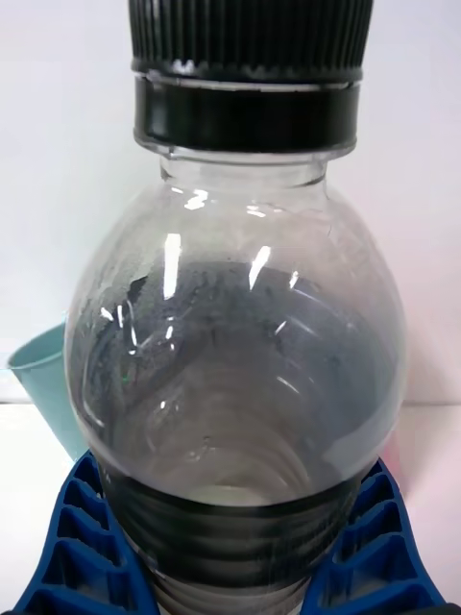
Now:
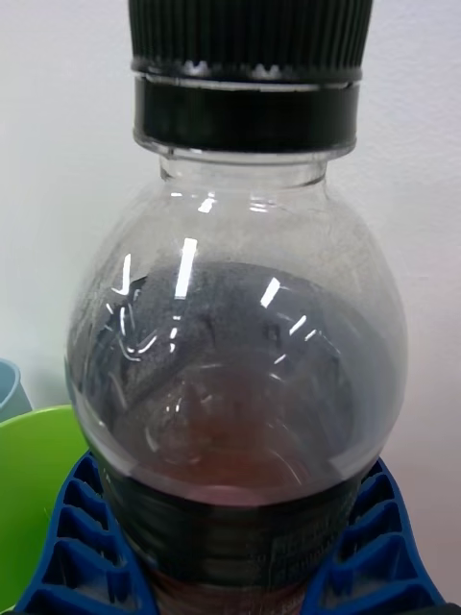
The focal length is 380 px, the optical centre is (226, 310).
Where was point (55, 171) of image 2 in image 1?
[124, 172]
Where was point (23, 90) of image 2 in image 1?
[104, 131]
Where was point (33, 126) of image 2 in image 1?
[111, 149]
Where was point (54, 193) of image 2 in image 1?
[125, 186]
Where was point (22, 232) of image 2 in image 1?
[107, 216]
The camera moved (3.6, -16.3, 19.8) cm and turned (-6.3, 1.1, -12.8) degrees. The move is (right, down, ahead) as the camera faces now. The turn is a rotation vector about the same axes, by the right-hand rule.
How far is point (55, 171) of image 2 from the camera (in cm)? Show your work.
In image 1: (124, 172)
Lens distortion: small
Corrected for the turn = (124, 172) rotated by (6.3, -1.1, 12.8) degrees = (151, 100)
Disparity in x = 151 - 55 = 96 px
Pixels from centre = 151 - 226 = -75 px
Depth = (focal length * move right - pixels from centre * move ahead) / disparity = (380 * 3.6 - (-75) * 19.8) / 96 = (1368 - (-1485)) / 96 = 2853 / 96 = 29.7 cm
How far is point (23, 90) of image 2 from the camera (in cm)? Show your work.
In image 1: (104, 131)
Lens distortion: small
Corrected for the turn = (104, 131) rotated by (6.3, -1.1, 12.8) degrees = (138, 50)
Disparity in x = 138 - 23 = 115 px
Pixels from centre = 138 - 226 = -88 px
Depth = (focal length * move right - pixels from centre * move ahead) / disparity = (380 * 3.6 - (-88) * 19.8) / 115 = (1368 - (-1742.4)) / 115 = 3110.4 / 115 = 27.0 cm
